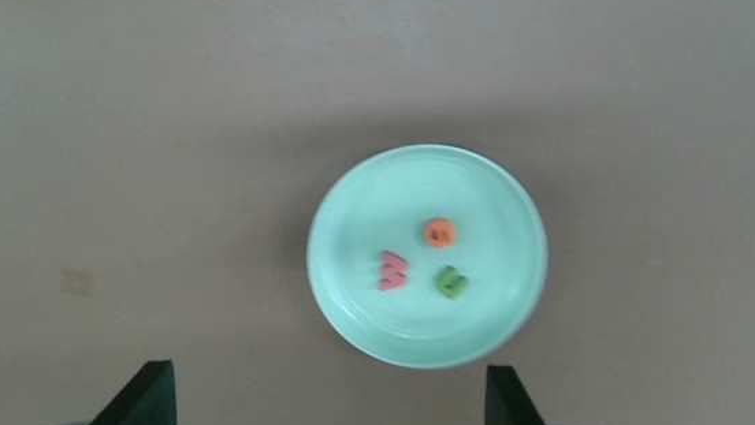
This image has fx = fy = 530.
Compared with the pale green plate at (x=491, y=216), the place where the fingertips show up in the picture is lower.
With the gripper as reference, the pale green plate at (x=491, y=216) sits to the right.
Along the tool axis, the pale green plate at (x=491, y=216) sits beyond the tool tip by 29 cm.
